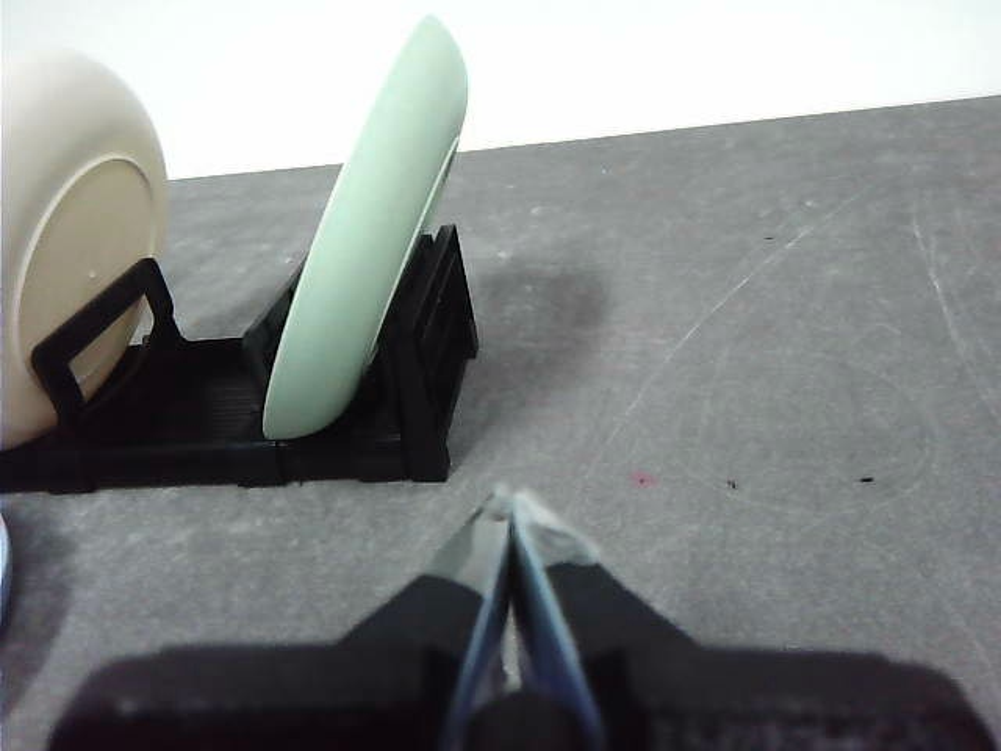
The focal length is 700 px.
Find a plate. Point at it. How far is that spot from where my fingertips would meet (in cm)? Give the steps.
Where the fingertips would meet: at (512, 509), depth ≈ 13.4 cm
Plate: at (391, 180), depth ≈ 24.1 cm
Ahead = object depth − fingertip depth = 24.1 − 13.4 = 10.7 cm
Right of the fingertips ≈ -4.1 cm
Down from the fingertips ≈ -9.2 cm
Total distance = √(ahead² + right² + down²) = √(10.7² + (-4.1)² + (-9.2)²) = 14.7 cm
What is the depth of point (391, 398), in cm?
30.6
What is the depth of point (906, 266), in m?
0.425
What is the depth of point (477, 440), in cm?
34.6
